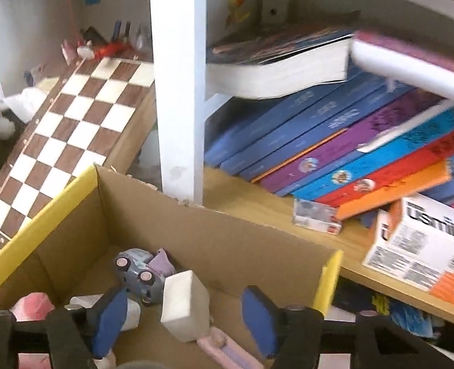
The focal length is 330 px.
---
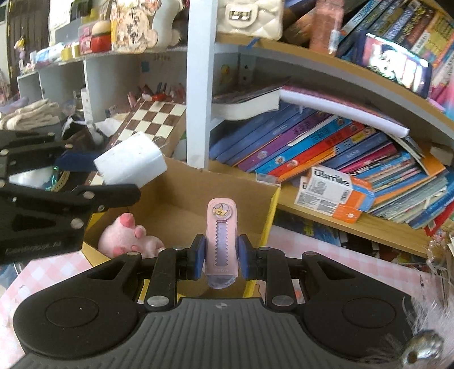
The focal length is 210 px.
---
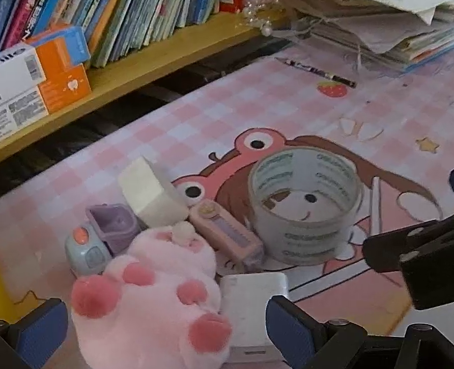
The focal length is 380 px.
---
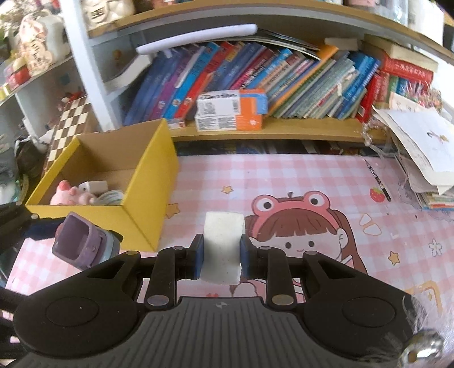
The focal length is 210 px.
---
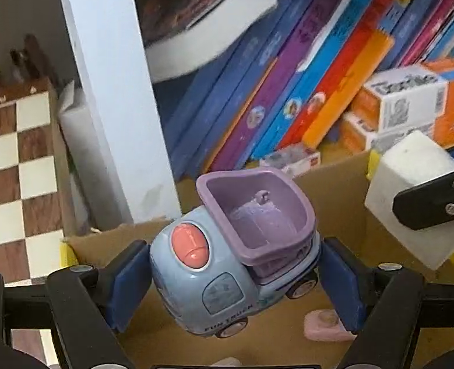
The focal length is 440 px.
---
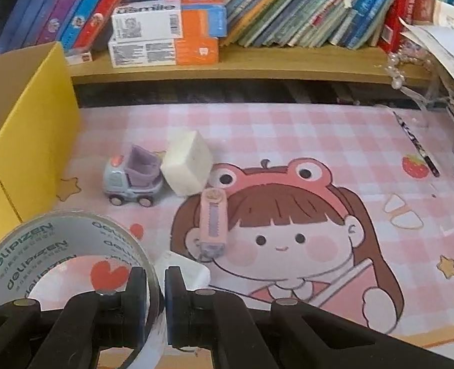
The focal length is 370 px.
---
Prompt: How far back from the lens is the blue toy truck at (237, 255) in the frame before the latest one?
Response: 4.8 inches.

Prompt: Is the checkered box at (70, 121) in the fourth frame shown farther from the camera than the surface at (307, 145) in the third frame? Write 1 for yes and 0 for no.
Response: 1

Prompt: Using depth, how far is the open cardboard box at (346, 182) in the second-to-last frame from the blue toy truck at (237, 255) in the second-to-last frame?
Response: 8.7 inches.

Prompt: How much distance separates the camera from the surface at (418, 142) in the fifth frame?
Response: 7.3 inches.

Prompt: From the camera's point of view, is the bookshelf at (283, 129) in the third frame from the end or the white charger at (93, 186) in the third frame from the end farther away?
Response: The bookshelf.

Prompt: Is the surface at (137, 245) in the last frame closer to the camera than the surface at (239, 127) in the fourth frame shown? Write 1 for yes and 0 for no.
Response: 1

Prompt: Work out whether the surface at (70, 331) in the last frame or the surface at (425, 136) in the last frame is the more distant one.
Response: The surface at (425, 136) in the last frame.

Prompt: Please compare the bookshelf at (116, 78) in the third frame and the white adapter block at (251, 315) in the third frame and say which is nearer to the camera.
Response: The white adapter block.

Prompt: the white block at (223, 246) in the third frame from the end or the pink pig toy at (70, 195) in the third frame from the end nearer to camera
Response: The white block.

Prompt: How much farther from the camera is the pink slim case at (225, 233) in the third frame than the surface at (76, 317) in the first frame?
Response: 7.4 inches.

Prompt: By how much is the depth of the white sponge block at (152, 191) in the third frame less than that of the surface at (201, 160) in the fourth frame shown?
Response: 7.4 inches.

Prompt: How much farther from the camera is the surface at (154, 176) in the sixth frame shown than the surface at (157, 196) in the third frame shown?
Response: 2.8 inches.

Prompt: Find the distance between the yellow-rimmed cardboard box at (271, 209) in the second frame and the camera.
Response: 11.9 inches.

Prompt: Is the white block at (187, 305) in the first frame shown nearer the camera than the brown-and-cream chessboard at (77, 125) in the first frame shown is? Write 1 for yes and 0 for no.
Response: 1

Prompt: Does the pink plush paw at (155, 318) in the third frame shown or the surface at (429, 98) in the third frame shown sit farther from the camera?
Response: The surface at (429, 98) in the third frame shown.

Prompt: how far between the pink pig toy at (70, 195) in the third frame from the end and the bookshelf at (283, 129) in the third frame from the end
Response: 17.9 inches.

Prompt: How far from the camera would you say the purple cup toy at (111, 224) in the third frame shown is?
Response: 10.1 inches.

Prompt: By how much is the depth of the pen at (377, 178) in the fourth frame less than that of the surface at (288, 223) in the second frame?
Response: 4.3 inches.

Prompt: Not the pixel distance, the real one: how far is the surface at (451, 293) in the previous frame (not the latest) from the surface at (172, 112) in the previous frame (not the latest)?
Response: 13.3 inches.

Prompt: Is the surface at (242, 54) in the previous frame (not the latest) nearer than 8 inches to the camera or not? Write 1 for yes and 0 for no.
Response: 0

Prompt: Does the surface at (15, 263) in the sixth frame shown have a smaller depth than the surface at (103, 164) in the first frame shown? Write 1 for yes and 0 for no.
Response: 1

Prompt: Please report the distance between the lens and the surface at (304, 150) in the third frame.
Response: 11.6 inches.

